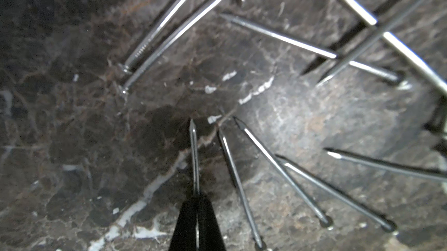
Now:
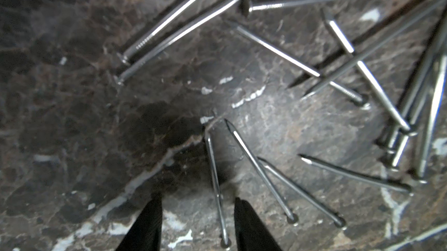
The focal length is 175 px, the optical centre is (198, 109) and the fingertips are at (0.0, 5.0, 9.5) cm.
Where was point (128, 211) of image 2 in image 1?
[149, 215]
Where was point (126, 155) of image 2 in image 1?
[141, 161]
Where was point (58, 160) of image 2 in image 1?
[82, 168]
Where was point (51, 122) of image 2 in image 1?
[73, 134]
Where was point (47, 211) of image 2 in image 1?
[79, 215]
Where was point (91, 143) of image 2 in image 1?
[108, 151]
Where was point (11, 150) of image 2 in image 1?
[44, 161]
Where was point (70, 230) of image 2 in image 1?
[100, 233]
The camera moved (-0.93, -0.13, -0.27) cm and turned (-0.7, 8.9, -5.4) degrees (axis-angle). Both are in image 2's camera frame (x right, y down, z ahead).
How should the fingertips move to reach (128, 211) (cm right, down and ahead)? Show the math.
Match in image 1: (149, 215)
Lens distortion: small
With the camera's turn undone = (149, 215) rotated by (0.7, -8.9, 5.4) degrees = (108, 212)
Shift in x = 108 - 128 = -20 px
Pixels from centre = 108 - 198 = -90 px
Depth = (focal length × move right - pixels from centre × move ahead) / shift = (175 × (-0.93) - (-90) × (-0.27)) / (-20) = (-162.75 - 24.3) / (-20) = -187.05 / (-20) = 9.4 cm
Right of the camera ≈ -3.7 cm
Down from the camera ≈ 5.1 cm
Offset = (right, down, depth) - fingertips = (-3.7, 5.1, 9.4) - (0.0, 5.0, 9.5) = (-3.7, 0.1, -0.1) cm
Is that point where the fingertips would close? maybe
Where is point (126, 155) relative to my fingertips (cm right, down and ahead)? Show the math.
Match in image 1: (141, 161)
Lens distortion: small
With the camera's turn undone = (141, 161) rotated by (0.7, -8.9, 5.4) degrees = (104, 155)
Shift in x = 104 - 126 = -22 px
Pixels from centre = 104 - 198 = -94 px
Depth = (focal length × move right - pixels from centre × move ahead) / shift = (175 × (-0.93) - (-94) × (-0.27)) / (-22) = (-162.75 - 25.38) / (-22) = -188.13 / (-22) = 8.6 cm
Right of the camera = (x - centre x) × depth / focal length = (126 - 198) × 8.6 / 175 = -3.5 cm
Down from the camera = (y - centre y) × depth / focal length = (155 - 109) × 8.6 / 175 = 2.3 cm
Offset = (right, down, depth) - fingertips = (-3.5, 2.3, 8.6) - (0.0, 5.0, 9.5) = (-3.5, -2.7, -0.9) cm
Is that point where the fingertips would close? no
